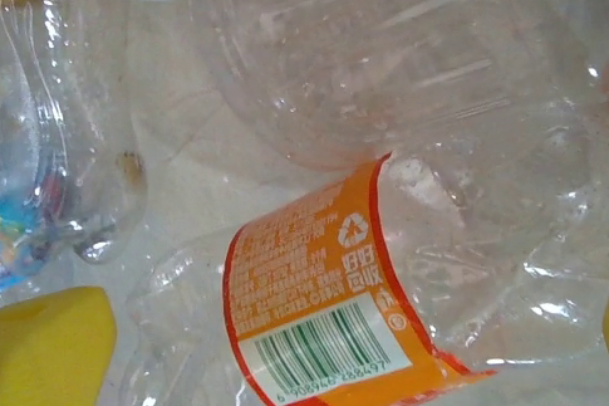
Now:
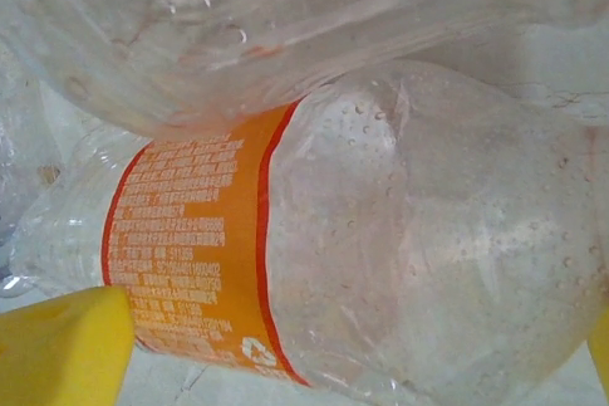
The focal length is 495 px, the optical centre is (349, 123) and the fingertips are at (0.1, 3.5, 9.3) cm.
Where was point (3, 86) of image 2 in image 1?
[94, 81]
